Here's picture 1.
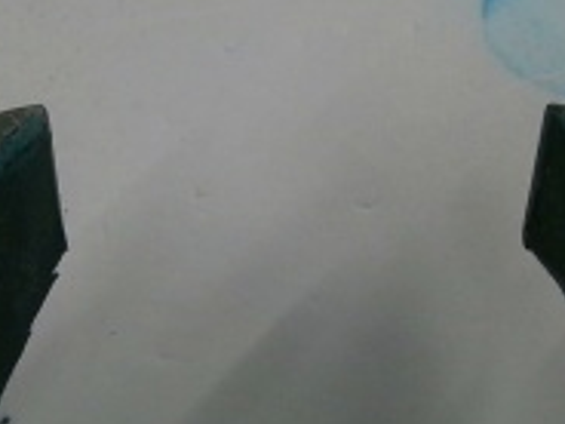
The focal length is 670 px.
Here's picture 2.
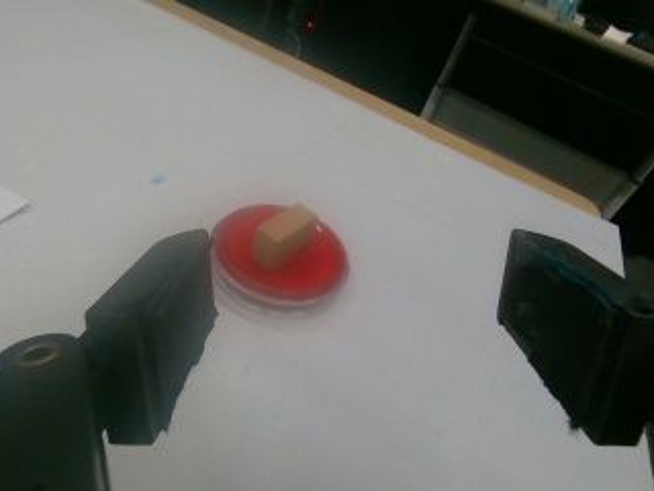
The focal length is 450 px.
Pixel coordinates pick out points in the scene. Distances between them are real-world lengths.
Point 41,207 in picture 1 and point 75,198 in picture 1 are 5.5 cm apart.
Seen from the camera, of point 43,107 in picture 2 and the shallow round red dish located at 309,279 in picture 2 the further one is point 43,107 in picture 2.
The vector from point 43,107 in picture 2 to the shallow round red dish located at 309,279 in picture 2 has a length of 23.8 cm.
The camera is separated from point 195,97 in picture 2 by 39.2 cm.
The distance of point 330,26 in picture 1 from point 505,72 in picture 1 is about 4.3 cm.
